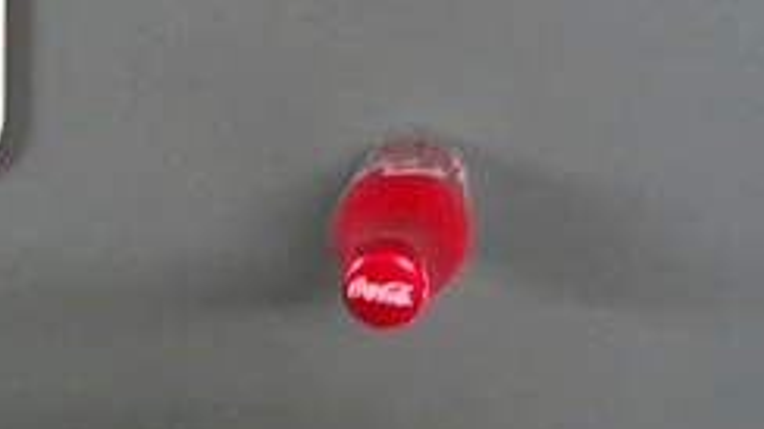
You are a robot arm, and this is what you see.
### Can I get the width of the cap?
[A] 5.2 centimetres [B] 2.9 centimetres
[B] 2.9 centimetres

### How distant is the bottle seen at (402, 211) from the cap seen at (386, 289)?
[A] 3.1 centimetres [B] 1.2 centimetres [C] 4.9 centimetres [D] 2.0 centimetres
[C] 4.9 centimetres

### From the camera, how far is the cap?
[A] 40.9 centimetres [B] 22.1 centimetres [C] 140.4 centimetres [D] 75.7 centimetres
[A] 40.9 centimetres

